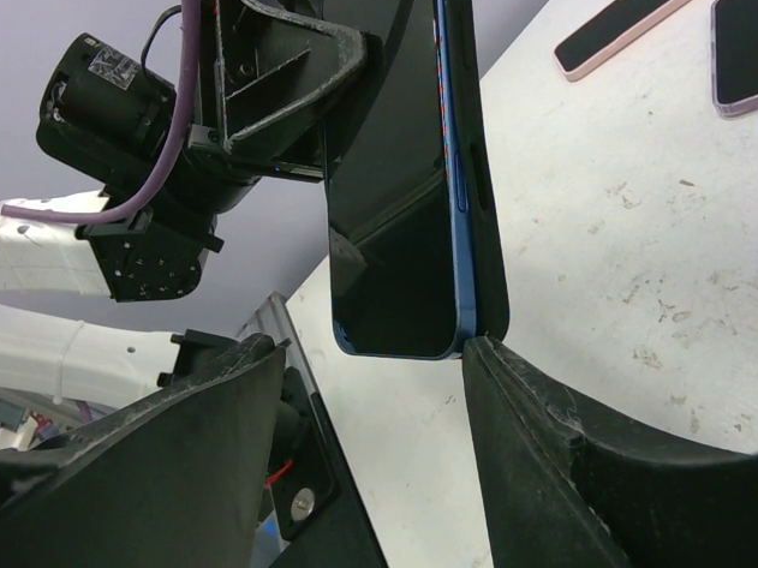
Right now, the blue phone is 3.3 centimetres from the gripper tips.
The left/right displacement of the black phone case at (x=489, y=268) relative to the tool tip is 3.3 centimetres to the right.
